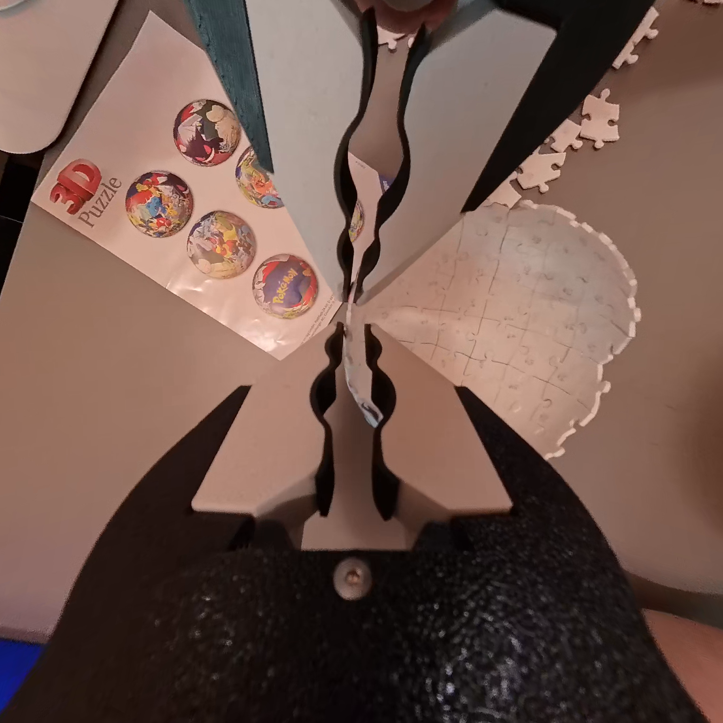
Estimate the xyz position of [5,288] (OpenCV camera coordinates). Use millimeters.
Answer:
(-238, -48, 208)

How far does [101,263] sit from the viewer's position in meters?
0.213

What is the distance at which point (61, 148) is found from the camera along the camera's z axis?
0.209 m

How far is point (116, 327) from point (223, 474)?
0.672 ft

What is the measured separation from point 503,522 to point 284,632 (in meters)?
0.043

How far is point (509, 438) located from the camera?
8.0 centimetres

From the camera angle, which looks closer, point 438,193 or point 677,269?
point 438,193

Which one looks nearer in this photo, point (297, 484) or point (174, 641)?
point (174, 641)

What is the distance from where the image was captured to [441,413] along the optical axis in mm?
87

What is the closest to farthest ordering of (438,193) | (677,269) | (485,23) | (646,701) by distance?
(646,701) → (485,23) → (438,193) → (677,269)

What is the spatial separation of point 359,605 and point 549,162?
0.289 metres

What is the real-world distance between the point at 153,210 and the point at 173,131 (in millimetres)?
55

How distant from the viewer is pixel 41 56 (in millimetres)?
202

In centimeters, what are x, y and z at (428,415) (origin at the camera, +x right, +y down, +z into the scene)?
(1.8, 1.5, 8.7)

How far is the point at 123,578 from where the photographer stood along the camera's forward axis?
2.07 inches

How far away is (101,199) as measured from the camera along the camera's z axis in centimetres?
21.1

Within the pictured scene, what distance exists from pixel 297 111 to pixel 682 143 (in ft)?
1.030

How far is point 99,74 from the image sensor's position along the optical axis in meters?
0.209

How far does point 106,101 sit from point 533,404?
0.337 meters

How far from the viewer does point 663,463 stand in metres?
0.245

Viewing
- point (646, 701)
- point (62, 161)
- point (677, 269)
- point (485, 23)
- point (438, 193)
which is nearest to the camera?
point (646, 701)

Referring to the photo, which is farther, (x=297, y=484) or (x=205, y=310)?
(x=205, y=310)

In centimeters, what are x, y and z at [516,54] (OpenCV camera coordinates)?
(3.2, -6.3, 6.6)
